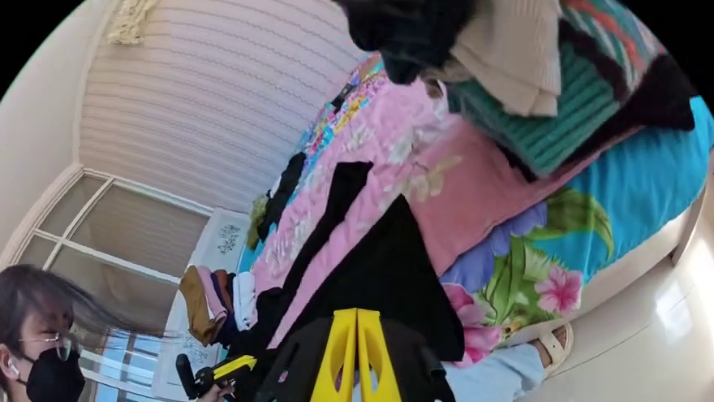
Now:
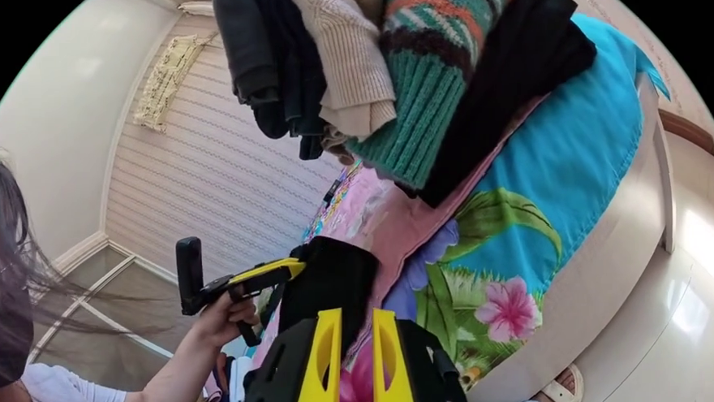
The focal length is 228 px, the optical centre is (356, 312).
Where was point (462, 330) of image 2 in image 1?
[521, 295]
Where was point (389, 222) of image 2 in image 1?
[469, 173]
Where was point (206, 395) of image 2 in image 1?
[212, 316]
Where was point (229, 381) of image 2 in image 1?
[232, 298]
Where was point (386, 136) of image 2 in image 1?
[537, 124]
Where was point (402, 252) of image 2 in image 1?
[491, 218]
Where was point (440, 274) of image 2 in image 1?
[521, 248]
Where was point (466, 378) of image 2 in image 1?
[508, 329]
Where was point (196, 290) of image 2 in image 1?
moved
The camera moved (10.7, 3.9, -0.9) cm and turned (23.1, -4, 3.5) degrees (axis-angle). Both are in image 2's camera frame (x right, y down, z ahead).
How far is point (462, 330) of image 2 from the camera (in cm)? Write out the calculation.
In image 1: (521, 295)
Lens distortion: too large to triangulate
Depth ≈ 22.1 cm
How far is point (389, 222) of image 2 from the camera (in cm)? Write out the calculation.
In image 1: (469, 173)
Lens distortion: too large to triangulate
Depth ≈ 28.7 cm
